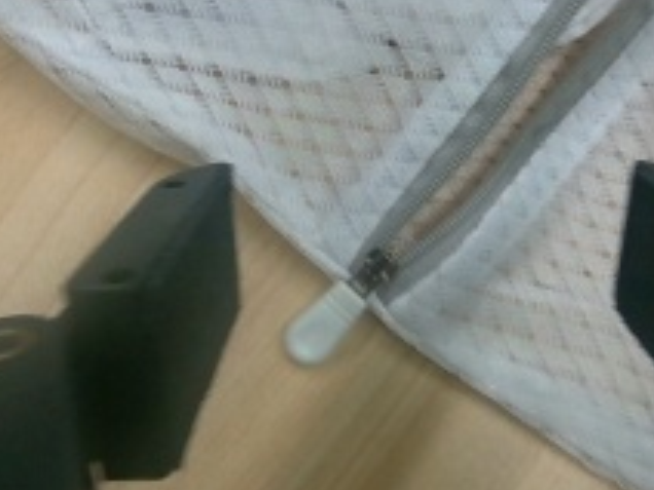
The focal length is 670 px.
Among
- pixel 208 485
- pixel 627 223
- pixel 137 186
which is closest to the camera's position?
pixel 627 223

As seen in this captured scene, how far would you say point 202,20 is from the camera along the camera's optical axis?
0.15 meters

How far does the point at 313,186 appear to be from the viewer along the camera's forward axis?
0.491ft

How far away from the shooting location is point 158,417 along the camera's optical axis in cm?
7.9

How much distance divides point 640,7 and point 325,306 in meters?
0.12

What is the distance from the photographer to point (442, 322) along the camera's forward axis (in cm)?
14.6

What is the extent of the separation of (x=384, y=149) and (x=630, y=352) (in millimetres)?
72

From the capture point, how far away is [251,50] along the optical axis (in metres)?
0.15

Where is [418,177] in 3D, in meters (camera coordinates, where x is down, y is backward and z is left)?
(-0.015, -0.147, -0.020)

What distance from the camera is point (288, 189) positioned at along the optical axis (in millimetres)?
150

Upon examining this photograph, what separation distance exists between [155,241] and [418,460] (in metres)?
0.08

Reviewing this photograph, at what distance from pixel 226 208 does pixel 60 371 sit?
0.132 ft

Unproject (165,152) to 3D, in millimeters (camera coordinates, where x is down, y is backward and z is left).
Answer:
(-21, -158, 37)

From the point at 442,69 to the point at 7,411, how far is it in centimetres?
11.3

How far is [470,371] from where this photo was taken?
0.469 ft

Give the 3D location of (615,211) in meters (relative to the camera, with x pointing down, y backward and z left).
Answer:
(-0.008, -0.157, -0.070)

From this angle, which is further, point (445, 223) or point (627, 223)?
point (445, 223)

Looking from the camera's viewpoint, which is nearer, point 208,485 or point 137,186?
point 208,485

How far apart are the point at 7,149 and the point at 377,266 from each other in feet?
0.29

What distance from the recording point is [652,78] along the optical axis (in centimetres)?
16.8

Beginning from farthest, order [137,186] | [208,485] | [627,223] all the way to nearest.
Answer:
1. [137,186]
2. [208,485]
3. [627,223]

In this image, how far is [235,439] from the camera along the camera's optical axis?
13.9 cm

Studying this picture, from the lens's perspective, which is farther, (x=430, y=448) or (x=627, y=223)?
(x=430, y=448)
